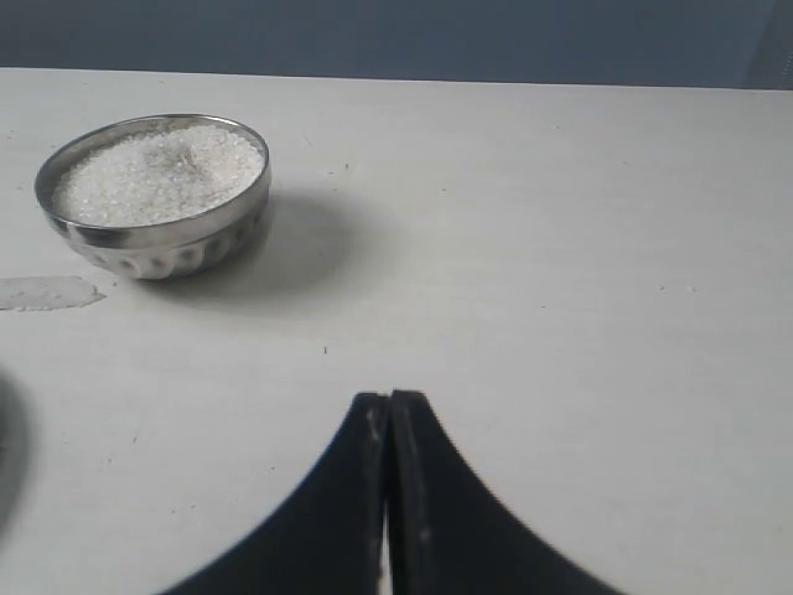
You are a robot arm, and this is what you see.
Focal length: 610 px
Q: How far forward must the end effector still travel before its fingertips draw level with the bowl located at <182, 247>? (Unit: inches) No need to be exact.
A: That'd be 9 in.
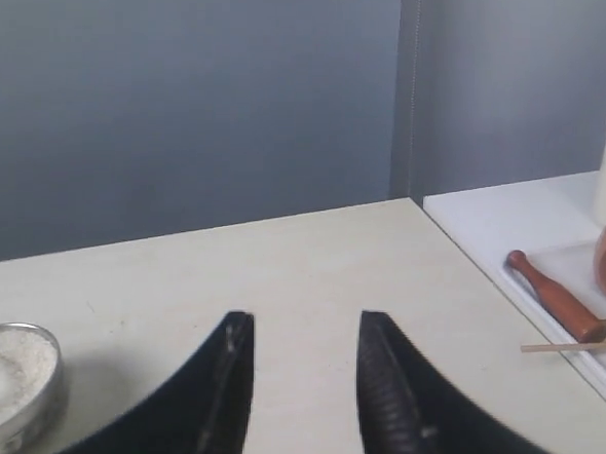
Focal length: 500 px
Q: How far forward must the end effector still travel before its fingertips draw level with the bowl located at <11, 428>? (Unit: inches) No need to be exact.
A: That'd be 9 in.
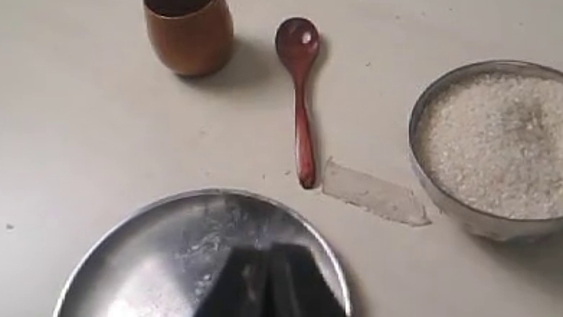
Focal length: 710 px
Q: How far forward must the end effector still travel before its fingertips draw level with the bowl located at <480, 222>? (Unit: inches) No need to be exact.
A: That'd be 12 in.
